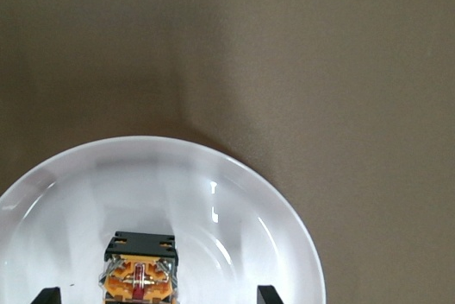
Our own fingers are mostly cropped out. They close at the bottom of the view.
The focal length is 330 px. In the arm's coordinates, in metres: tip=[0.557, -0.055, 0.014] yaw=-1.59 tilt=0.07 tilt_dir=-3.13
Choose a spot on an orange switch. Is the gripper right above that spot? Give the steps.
Orange switch: pixel (141, 284)
Spot straight below the gripper: (159, 292)
Gap right in the image: about -0.007 m
Gap up in the image: about 0.008 m
Image right, in the arm's axes = (cos(yaw), sin(yaw)) = (cos(-1.59), sin(-1.59)) = (-0.019, -1.000)
Image up, in the arm's axes = (-sin(yaw), cos(yaw)) = (1.000, -0.019)
Move = gap right * image right + gap up * image up = -0.007 * (-0.019, -1.000) + 0.008 * (1.000, -0.019) = (0.008, 0.007) m
Target = tip + move = (0.557, -0.055) + (0.008, 0.007) = (0.565, -0.048) m
Length of the move = sqrt(0.008^2 + 0.007^2) = 0.011 m
Lined up (within 0.02 m)? 0.011 < 0.02, so yes
